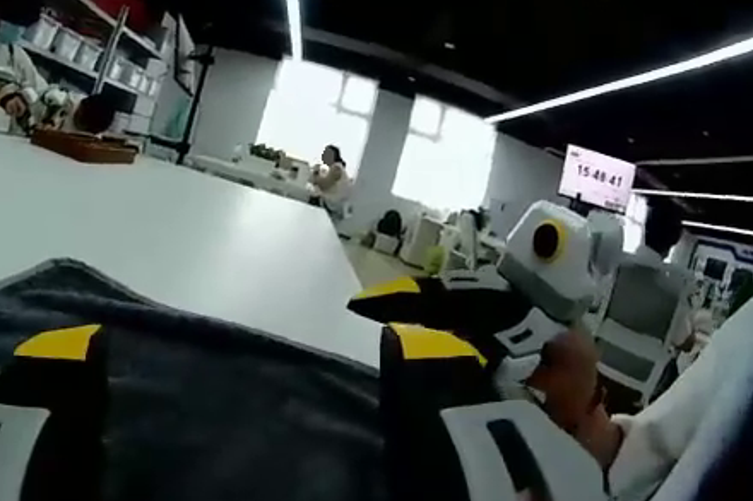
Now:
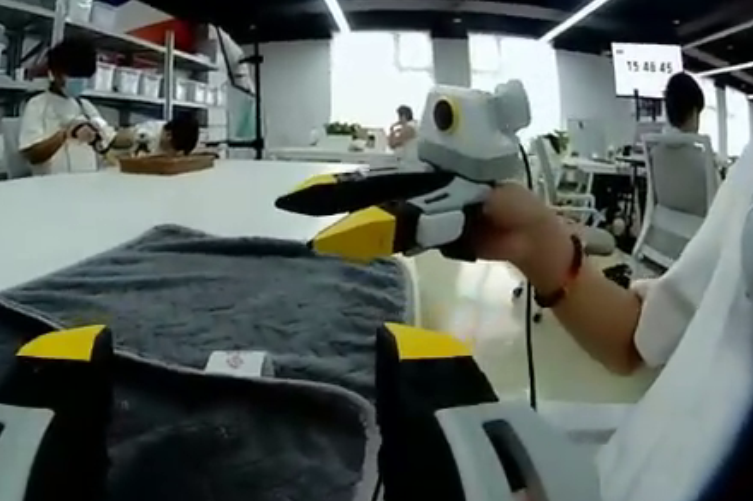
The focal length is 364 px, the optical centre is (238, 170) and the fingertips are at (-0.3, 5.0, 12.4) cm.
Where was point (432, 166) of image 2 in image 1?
[510, 285]
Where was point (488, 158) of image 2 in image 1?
[576, 298]
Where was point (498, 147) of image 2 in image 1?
[586, 288]
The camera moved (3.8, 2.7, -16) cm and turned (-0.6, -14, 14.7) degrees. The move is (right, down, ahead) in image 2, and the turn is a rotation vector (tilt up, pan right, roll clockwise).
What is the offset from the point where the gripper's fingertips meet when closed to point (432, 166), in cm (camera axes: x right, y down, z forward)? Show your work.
Match in image 1: (510, 285)
Lens distortion: too large to triangulate
Depth by eye ≈ 25.8 cm
Right of the camera ≈ 15.3 cm
Down from the camera ≈ -0.3 cm
From the fingertips = (right, down, depth) − fingertips = (15.3, -0.3, 25.8) − (-0.3, 5.0, 12.4) = (15.6, -5.3, 13.4) cm
If I closed now, would that point be between the fingertips? no
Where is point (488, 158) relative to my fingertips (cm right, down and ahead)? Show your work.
Match in image 1: (576, 298)
Lens distortion: too large to triangulate
Depth by eye ≈ 20.5 cm
Right of the camera ≈ 17.1 cm
Down from the camera ≈ -0.8 cm
From the fingertips = (right, down, depth) − fingertips = (17.1, -0.8, 20.5) − (-0.3, 5.0, 12.4) = (17.4, -5.8, 8.1) cm
If I closed now, would that point be between the fingertips? no
